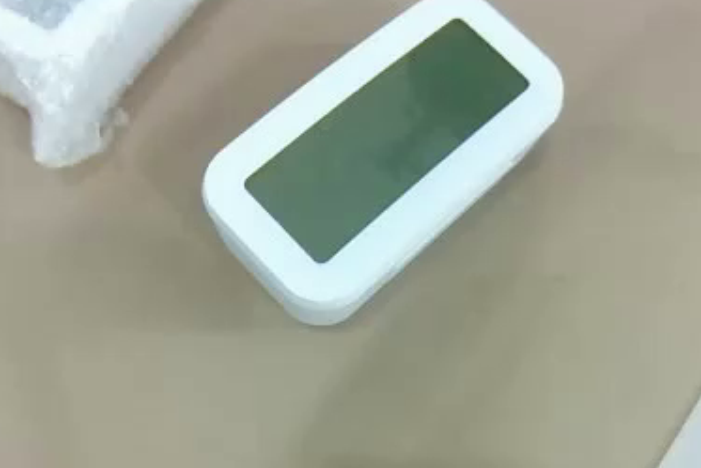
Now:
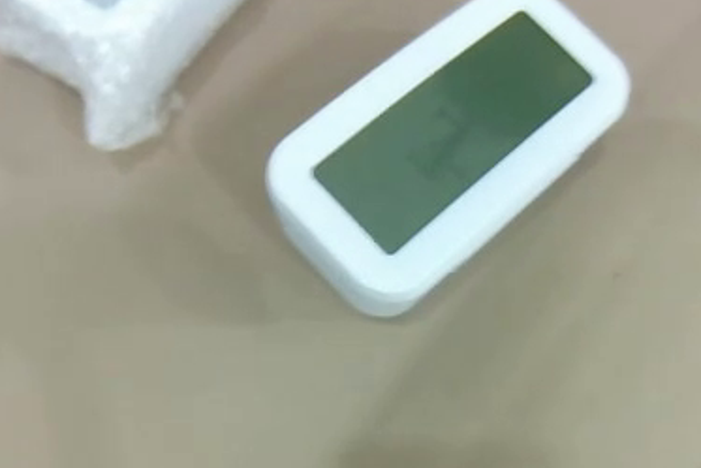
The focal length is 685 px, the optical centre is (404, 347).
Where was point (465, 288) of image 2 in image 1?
[405, 296]
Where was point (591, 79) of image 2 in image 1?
[527, 84]
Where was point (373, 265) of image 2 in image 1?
[304, 275]
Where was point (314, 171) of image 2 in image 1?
[246, 183]
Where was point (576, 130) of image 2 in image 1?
[510, 135]
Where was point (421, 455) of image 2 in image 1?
[365, 462]
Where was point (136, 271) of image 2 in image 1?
[84, 286]
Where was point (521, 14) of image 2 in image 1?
[457, 21]
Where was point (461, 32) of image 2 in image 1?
[395, 42]
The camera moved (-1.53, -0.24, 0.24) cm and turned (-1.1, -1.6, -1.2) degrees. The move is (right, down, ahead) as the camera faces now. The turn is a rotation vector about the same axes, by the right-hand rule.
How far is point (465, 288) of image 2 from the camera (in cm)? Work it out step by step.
In image 1: (405, 296)
Lens distortion: small
Without the rotation = (405, 296) rotated by (1.1, 1.6, 1.2) degrees = (425, 283)
Shift in x = 425 − 465 = -40 px
Pixels from centre = 425 − 404 = 21 px
Depth = (focal length × move right − pixels from centre × move ahead) ÷ shift = (685 × (-1.53) − 21 × 0.24) ÷ (-40) = (-1048.05 − 5.04) ÷ (-40) = -1053.09 ÷ (-40) = 26.3 cm
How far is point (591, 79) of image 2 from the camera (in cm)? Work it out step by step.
In image 1: (527, 84)
Lens distortion: too large to triangulate
Depth ≈ 23.9 cm
